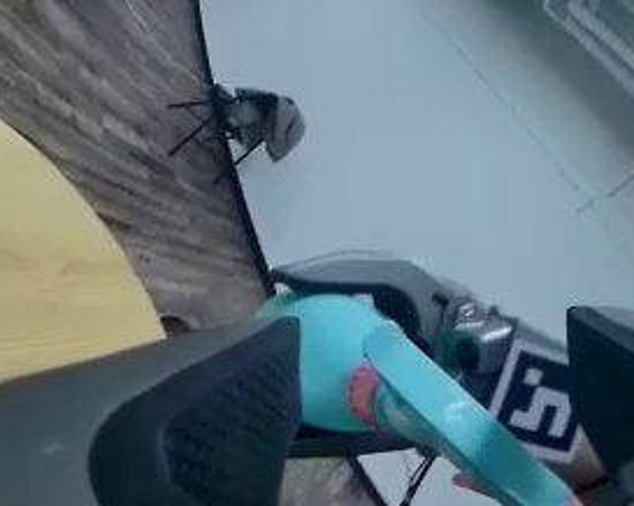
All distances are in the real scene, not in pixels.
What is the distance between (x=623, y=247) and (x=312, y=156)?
2473 mm

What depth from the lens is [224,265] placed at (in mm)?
2607

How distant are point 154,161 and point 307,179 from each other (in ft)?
3.648

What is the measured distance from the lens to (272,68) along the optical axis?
10.118 feet

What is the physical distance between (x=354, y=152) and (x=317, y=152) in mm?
313

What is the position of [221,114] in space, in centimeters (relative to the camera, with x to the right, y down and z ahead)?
(-68.6, -89.5, 234.5)

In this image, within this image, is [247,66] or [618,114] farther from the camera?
[247,66]

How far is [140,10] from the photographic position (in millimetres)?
2936

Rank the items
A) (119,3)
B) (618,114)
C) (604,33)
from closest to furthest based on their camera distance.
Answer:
(604,33)
(618,114)
(119,3)

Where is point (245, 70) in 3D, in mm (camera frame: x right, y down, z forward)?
(-785, -1697, 3202)

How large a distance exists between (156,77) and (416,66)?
89.41 inches

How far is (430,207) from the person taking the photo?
2.420m

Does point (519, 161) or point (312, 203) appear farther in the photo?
point (312, 203)

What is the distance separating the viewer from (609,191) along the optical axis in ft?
6.297

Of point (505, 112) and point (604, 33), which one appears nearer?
point (604, 33)

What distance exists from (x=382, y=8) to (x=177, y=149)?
2242 millimetres

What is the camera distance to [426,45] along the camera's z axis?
2563 mm

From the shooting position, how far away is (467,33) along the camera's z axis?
2428mm

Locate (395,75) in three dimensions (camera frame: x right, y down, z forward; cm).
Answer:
(60.5, -147.1, 263.1)

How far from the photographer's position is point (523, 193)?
217.2 cm

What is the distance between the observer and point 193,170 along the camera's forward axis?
283.9 cm

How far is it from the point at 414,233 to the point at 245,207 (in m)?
1.436

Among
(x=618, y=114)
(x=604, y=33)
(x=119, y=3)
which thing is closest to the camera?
(x=604, y=33)
